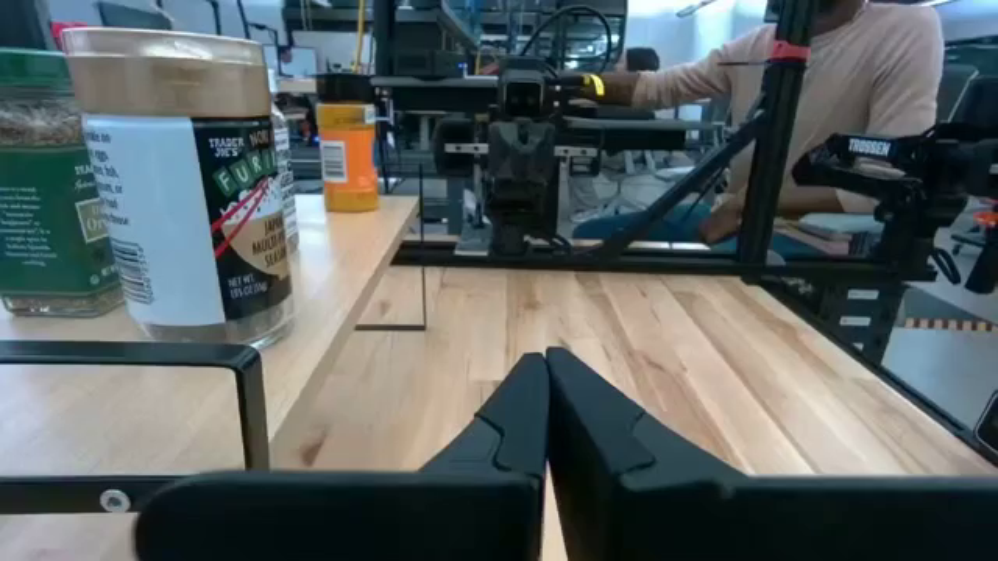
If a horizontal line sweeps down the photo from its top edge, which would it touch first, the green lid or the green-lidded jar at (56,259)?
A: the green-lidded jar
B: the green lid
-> B
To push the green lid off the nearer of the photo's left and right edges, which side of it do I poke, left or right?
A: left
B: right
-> B
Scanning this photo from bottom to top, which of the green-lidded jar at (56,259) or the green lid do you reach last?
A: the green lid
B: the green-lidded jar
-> A
